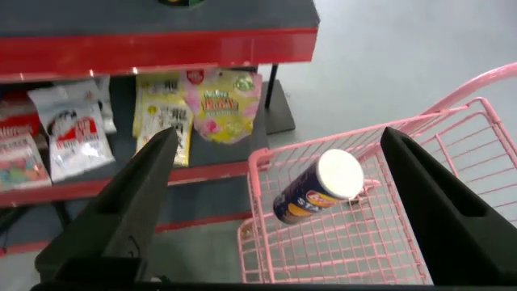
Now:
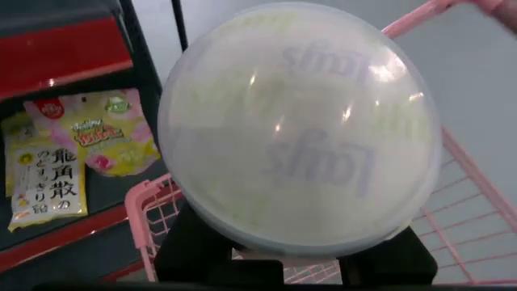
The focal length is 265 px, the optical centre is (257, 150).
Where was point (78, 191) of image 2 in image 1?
[185, 145]
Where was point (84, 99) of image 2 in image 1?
[220, 74]
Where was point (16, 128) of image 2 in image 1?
[147, 84]
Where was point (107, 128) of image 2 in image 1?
[228, 100]
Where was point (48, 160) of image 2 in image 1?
[166, 115]
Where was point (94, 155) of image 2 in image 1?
[209, 119]
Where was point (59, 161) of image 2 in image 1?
[174, 117]
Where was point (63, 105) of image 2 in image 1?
[204, 75]
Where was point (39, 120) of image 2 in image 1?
[184, 82]
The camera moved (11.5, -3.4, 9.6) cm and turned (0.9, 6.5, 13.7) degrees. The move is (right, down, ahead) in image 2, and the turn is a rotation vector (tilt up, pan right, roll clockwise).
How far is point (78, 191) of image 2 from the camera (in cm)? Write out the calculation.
Match in image 1: (185, 145)
Lens distortion: small
Without the rotation = (185, 145) rotated by (-0.9, -6.5, -13.7) degrees = (153, 171)
Disparity in x = 153 - 78 = 75 px
Pixels from centre = 153 - 257 = -104 px
Depth = (focal length * move right - pixels from centre * move ahead) / disparity = (265 * 11.5 - (-104) * 9.6) / 75 = (3047.5 - (-998.4)) / 75 = 4045.9 / 75 = 53.9 cm
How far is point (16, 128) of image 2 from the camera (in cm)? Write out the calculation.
Match in image 1: (147, 84)
Lens distortion: small
Without the rotation = (147, 84) rotated by (-0.9, -6.5, -13.7) degrees = (97, 118)
Disparity in x = 97 - 16 = 81 px
Pixels from centre = 97 - 257 = -160 px
Depth = (focal length * move right - pixels from centre * move ahead) / disparity = (265 * 11.5 - (-160) * 9.6) / 81 = (3047.5 - (-1536)) / 81 = 4583.5 / 81 = 56.6 cm
